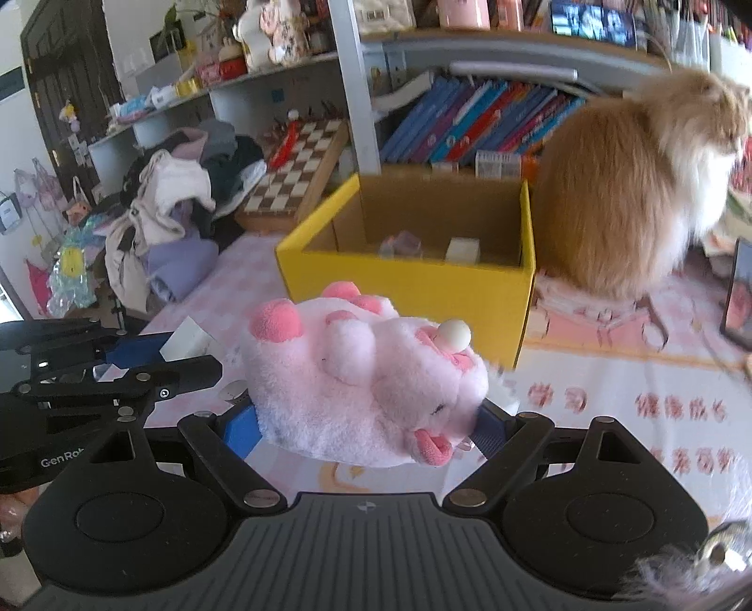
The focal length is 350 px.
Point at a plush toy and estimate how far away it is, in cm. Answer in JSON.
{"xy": [351, 382], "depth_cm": 11.4}
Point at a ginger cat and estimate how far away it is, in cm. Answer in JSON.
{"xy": [633, 176], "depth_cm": 30.2}
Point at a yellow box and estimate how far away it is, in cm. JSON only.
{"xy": [351, 236], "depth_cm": 48.7}
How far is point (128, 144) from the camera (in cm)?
112.1
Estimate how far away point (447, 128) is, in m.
0.624
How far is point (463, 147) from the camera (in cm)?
63.7
